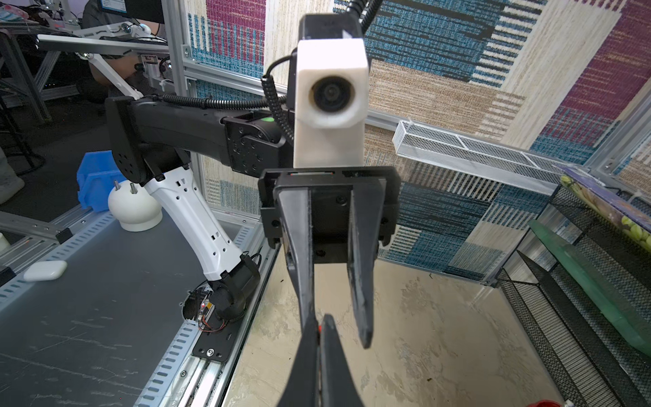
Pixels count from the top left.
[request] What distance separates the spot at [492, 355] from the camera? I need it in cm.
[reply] 56.0
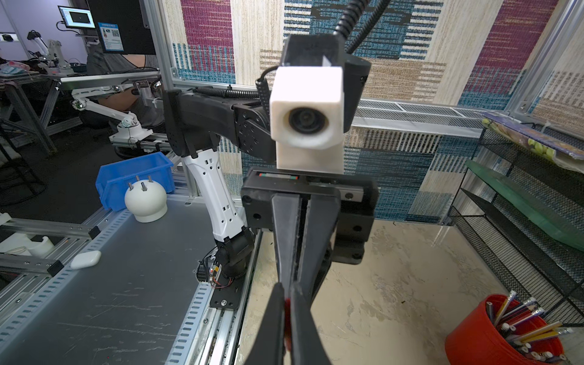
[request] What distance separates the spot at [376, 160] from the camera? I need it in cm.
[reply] 73.2
